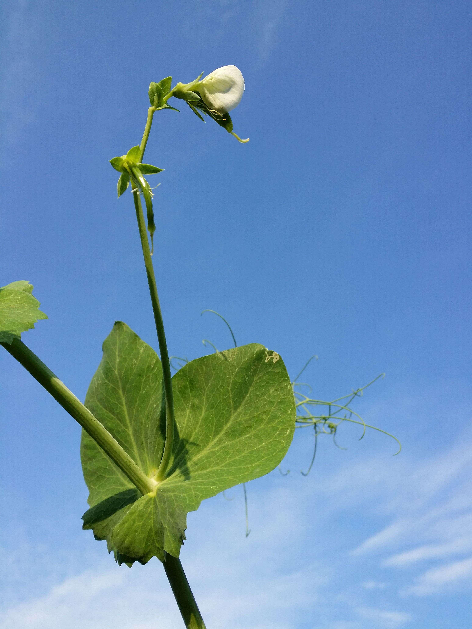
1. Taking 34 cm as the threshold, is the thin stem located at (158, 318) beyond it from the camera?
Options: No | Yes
No
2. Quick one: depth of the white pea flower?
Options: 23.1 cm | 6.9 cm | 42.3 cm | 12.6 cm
23.1 cm
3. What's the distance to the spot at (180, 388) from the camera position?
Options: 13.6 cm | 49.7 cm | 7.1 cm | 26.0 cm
26.0 cm
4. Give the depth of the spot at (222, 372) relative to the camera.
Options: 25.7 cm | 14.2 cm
25.7 cm
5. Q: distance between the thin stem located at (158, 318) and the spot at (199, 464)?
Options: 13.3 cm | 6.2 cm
6.2 cm
